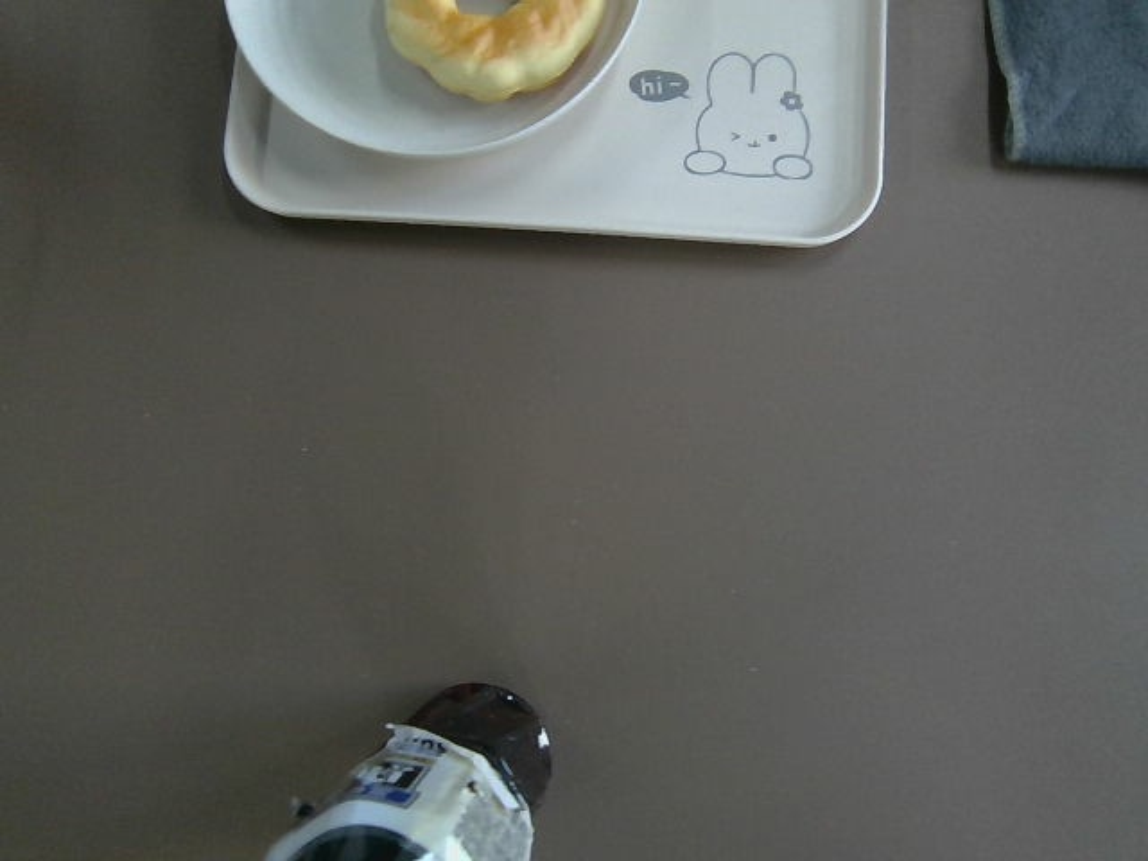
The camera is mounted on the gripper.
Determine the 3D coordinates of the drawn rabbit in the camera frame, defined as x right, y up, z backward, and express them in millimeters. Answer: (83, 144, -394)
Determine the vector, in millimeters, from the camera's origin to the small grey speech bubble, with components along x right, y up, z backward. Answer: (38, 165, -399)
